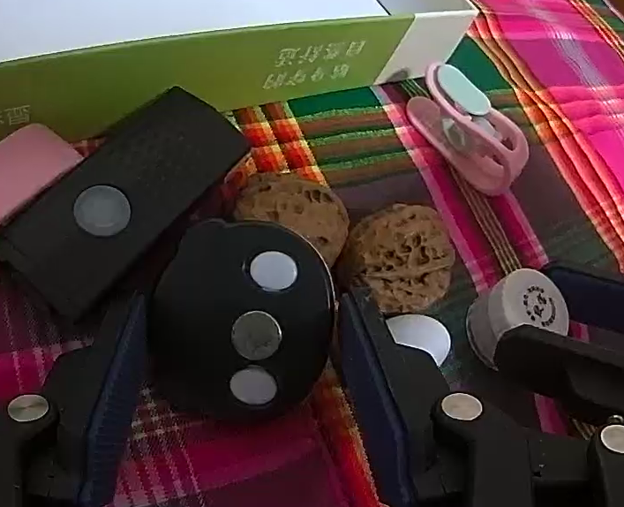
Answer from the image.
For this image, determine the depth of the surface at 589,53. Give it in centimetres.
About 28.3 centimetres.
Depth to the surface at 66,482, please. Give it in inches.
Looks like 2.7 inches.
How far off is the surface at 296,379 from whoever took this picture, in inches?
Looks like 4.6 inches.
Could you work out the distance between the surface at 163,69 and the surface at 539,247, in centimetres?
My estimate is 14.1 centimetres.
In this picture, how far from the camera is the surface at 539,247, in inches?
7.3 inches, roughly.
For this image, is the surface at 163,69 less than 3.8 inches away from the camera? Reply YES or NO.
NO.
